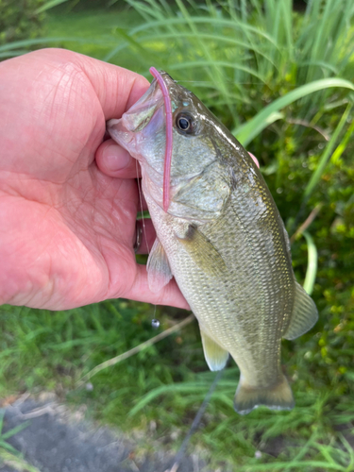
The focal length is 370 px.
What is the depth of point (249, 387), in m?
0.26
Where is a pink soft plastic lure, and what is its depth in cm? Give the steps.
Position in the image: (169, 139)
Endpoints: (154, 67), (167, 209)
Span in pixels = sqrt((167 - 154)^2 + (209 - 67)^2) = 143 px
Real span ≈ 7.1 cm
Depth = focal length * real span / span in pixels = 370 * 7.1 / 143 = 18.4 cm
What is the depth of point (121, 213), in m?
0.25
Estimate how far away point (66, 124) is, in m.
0.19
